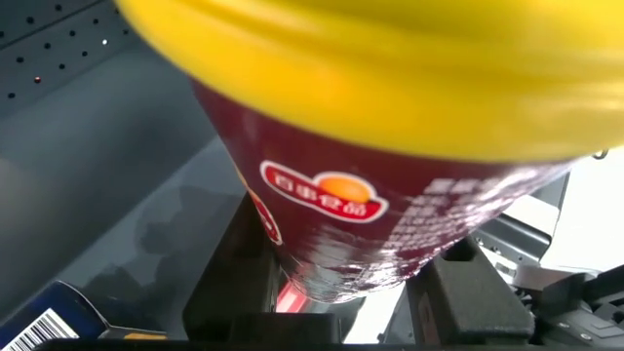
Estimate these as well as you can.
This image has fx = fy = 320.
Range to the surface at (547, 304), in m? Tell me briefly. Measured from the camera, the surface at (547, 304) is 0.344 metres away.
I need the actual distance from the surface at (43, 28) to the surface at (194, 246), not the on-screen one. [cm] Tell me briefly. From the surface at (43, 28) to the surface at (194, 246) it is 23.7 centimetres.
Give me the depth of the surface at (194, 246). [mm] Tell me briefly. From the viewpoint of this photo, the surface at (194, 246) is 245 millimetres away.
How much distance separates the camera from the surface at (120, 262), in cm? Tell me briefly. The estimated depth of the surface at (120, 262) from the camera is 22.8 centimetres.
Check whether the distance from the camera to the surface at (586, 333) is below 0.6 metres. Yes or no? yes
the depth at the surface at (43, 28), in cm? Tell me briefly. The estimated depth of the surface at (43, 28) from the camera is 27.8 centimetres.
